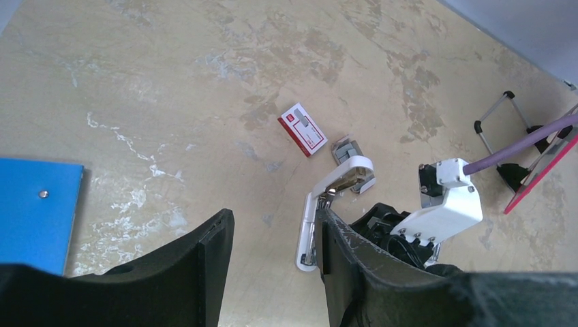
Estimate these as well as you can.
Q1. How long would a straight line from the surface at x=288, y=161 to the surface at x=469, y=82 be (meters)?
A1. Estimated: 0.444 m.

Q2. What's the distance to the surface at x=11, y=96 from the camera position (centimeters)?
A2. That's 29.9 cm.

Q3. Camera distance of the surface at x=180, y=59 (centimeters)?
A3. It's about 37.2 cm away.

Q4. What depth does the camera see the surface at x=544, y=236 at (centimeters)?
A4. The surface at x=544, y=236 sits about 59.9 cm away.

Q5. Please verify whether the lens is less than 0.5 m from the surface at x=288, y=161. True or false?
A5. true

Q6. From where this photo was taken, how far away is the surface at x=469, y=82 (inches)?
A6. Approximately 23.3 in.

